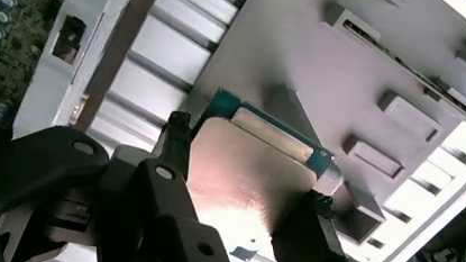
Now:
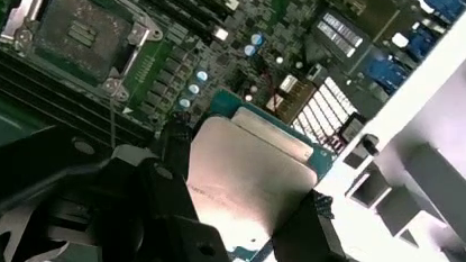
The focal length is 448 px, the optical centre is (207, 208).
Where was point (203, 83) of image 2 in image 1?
[12, 10]
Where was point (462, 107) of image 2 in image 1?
[315, 42]
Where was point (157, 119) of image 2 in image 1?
out of view
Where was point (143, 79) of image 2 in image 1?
out of view
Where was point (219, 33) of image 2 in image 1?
out of view
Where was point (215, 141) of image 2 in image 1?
moved
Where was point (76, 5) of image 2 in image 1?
out of view
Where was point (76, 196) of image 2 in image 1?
on the gripper
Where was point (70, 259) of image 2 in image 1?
out of view
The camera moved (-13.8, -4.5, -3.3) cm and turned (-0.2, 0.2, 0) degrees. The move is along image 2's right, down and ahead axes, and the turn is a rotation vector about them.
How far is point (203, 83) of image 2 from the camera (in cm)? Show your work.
In image 1: (12, 10)
Lens distortion: small
Corrected for the turn = (12, 10) rotated by (0.2, -0.2, 0) degrees = (10, 8)
Disparity in x = 10 - 203 = -193 px
Pixels from centre = 10 - 207 = -197 px
Depth = (focal length · move right - pixels from centre · move ahead) / disparity = (448 · (-13.8) - (-197) · (-3.3)) / (-193) = (-6182.4 - 650.1) / (-193) = -6832.5 / (-193) = 35.4 cm
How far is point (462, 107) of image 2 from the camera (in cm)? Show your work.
In image 1: (315, 42)
Lens distortion: small
Corrected for the turn = (315, 42) rotated by (0.2, -0.2, 0) degrees = (313, 40)
Disparity in x = 313 - 462 = -149 px
Pixels from centre = 313 - 207 = 106 px
Depth = (focal length · move right - pixels from centre · move ahead) / disparity = (448 · (-13.8) - 106 · (-3.3)) / (-149) = (-6182.4 - (-349.8)) / (-149) = -5832.6 / (-149) = 39.1 cm
